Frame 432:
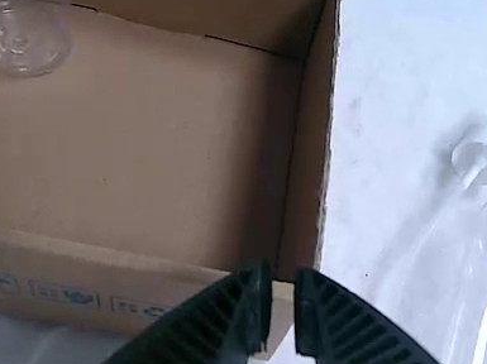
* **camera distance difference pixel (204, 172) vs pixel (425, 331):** 4.6 centimetres
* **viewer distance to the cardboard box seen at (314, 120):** 25.4 centimetres
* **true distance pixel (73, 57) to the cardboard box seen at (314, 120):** 13.7 centimetres
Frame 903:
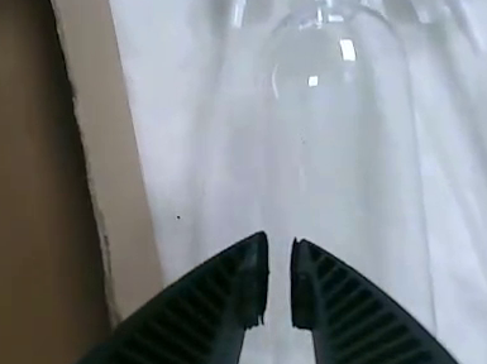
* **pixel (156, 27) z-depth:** 19.2 centimetres
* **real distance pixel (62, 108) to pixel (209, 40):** 5.2 centimetres
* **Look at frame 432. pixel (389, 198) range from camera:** 27.2 centimetres
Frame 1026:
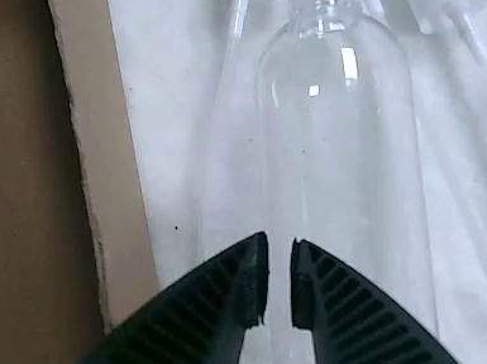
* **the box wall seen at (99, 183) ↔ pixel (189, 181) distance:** 5.0 centimetres
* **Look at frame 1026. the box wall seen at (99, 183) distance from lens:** 13.5 centimetres
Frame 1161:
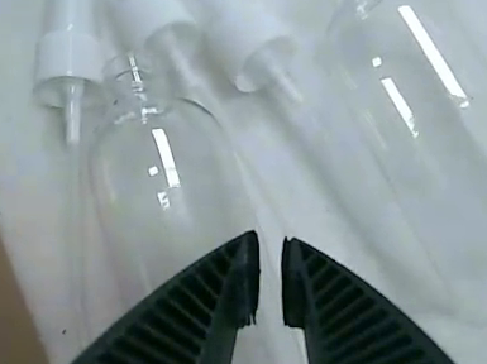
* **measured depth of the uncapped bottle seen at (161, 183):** 18.1 centimetres
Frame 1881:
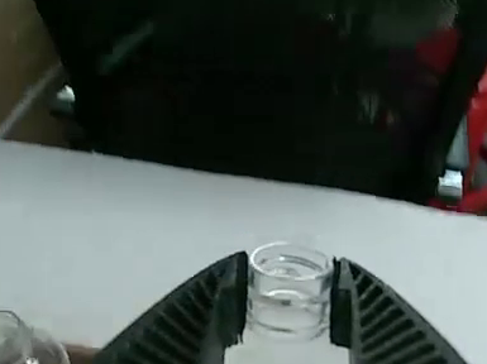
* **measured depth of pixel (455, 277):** 39.9 centimetres
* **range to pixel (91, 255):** 40.9 centimetres
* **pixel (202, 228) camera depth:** 43.3 centimetres
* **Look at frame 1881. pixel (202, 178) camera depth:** 47.5 centimetres
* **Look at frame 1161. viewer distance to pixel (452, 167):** 17.3 centimetres
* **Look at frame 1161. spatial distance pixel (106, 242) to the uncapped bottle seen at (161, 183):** 2.9 centimetres
